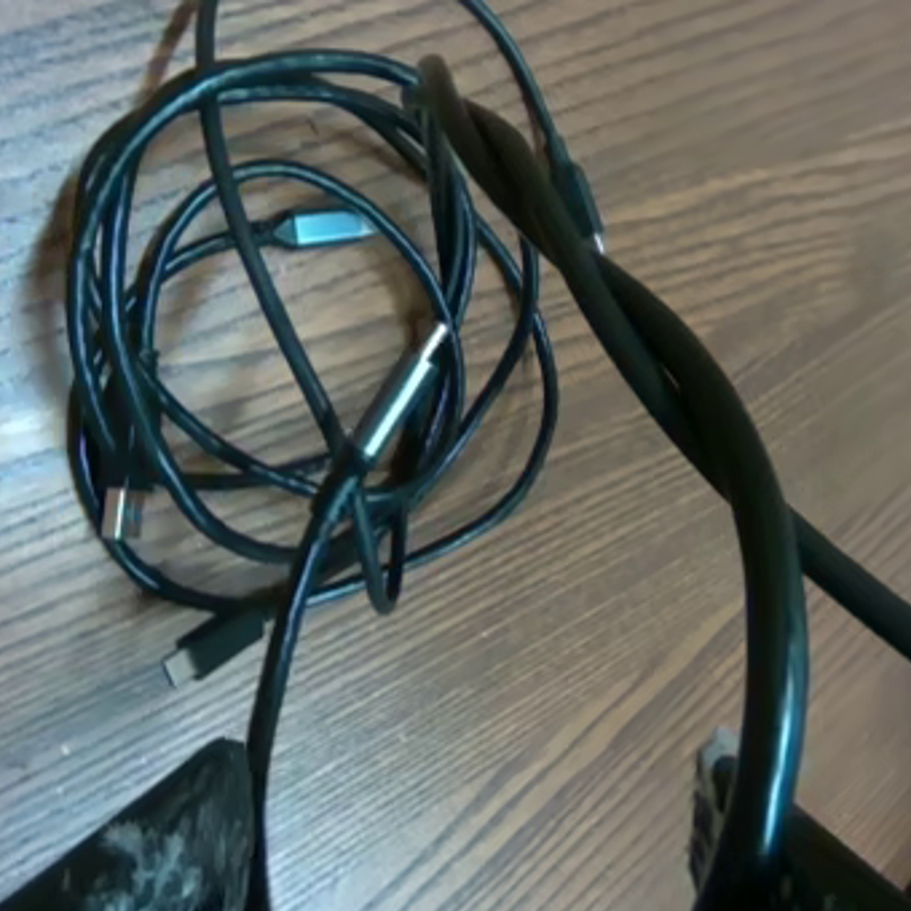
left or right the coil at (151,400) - Left
